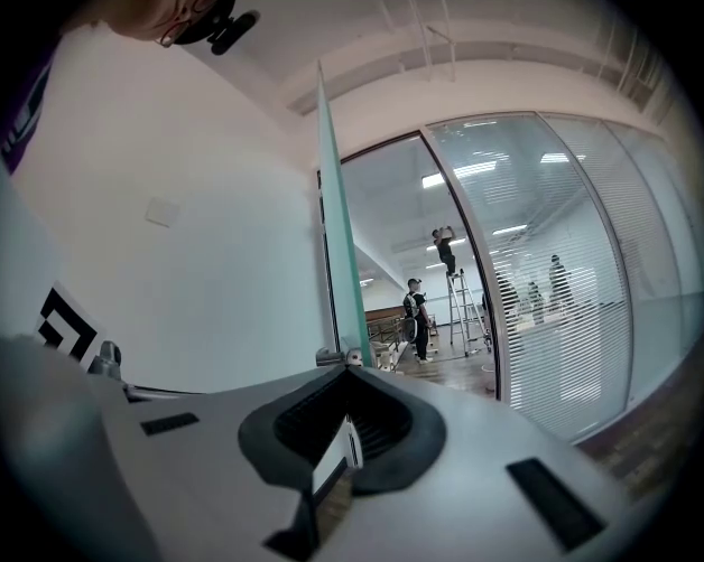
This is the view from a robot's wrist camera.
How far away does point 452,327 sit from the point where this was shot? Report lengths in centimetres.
Looks like 384.2 cm.
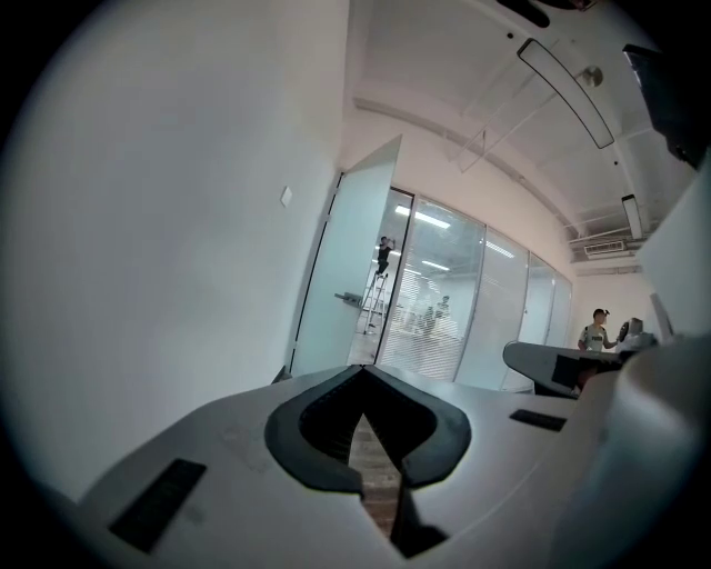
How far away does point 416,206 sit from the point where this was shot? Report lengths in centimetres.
Looks like 179.4 cm.
